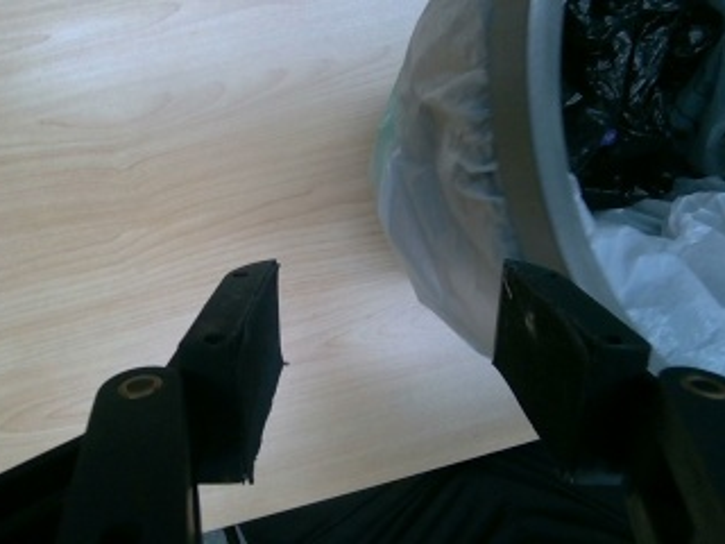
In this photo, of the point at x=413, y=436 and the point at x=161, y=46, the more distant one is the point at x=413, y=436.
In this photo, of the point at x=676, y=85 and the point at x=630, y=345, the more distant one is the point at x=676, y=85.
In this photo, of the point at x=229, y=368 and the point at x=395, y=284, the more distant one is the point at x=395, y=284.
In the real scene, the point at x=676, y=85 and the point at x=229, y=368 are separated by 0.337 m, point to point.
